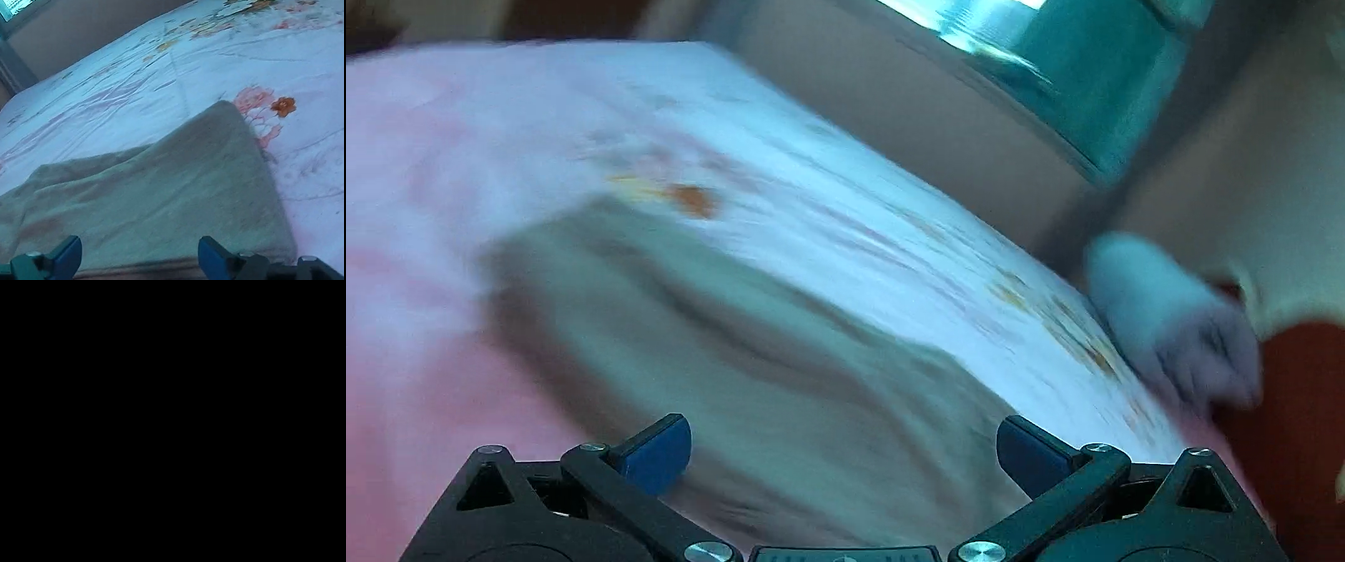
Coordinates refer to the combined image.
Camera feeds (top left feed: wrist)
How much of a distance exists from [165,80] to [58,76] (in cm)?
101.2

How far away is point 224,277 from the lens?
9.4 cm

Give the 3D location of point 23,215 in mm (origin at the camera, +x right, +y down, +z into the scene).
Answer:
(-200, 98, 337)

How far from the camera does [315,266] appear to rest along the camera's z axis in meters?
0.08

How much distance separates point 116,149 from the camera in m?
0.39

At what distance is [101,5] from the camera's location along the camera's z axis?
1616 millimetres

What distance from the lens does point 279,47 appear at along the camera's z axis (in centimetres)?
41.8

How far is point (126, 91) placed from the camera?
1.856 feet

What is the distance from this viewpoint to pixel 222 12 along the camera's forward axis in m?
0.77

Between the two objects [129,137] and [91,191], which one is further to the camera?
[129,137]

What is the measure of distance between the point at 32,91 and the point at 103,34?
641 millimetres

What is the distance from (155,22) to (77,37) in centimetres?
81.4

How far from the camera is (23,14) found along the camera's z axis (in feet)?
5.22

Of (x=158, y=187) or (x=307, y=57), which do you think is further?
(x=307, y=57)

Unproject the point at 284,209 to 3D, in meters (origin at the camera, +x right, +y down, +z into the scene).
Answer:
(0.086, 0.049, 0.198)

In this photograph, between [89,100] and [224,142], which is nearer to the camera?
[224,142]

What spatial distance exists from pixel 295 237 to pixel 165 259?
0.10 m

